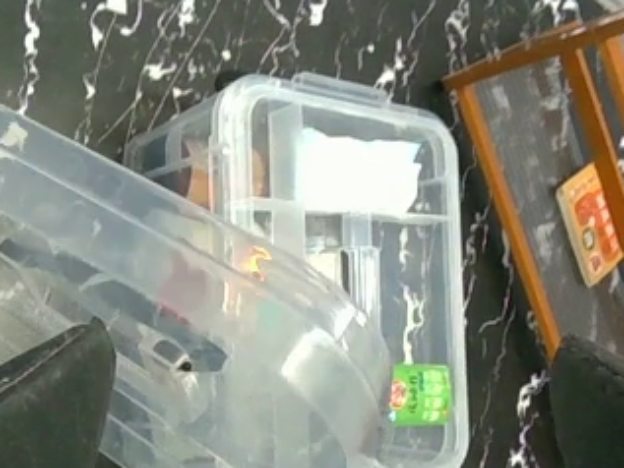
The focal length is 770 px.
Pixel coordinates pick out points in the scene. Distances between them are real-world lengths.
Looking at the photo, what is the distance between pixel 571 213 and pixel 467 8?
0.217m

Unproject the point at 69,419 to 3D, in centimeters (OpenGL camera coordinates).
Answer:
(-4.0, -3.1, -12.7)

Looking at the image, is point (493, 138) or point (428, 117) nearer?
point (428, 117)

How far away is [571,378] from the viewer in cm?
13.0

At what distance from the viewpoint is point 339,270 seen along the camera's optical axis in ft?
1.336

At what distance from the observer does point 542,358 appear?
69.9cm

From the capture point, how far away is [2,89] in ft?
1.401

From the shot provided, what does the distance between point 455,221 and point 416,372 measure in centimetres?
9.4

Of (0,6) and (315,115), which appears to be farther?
(0,6)

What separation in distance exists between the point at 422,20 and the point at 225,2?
195 millimetres

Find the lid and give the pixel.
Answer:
[115,297]

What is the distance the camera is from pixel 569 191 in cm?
73.3

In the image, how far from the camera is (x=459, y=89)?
63.7 centimetres

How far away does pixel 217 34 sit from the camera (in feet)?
1.697

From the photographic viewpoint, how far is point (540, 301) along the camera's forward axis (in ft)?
2.195

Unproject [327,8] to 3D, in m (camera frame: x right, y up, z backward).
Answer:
(0.012, 0.169, -0.582)

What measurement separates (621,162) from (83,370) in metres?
0.779

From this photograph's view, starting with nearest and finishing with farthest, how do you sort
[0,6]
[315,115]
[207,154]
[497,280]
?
[207,154] < [315,115] < [0,6] < [497,280]
